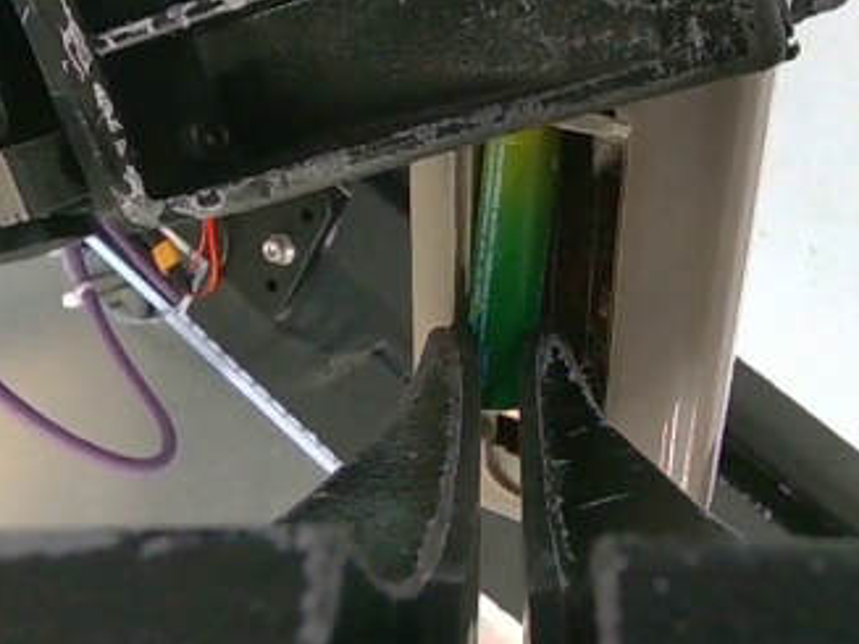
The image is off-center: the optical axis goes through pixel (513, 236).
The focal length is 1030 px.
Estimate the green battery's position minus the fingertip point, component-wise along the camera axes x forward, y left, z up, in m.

[-0.017, -0.002, 0.026]

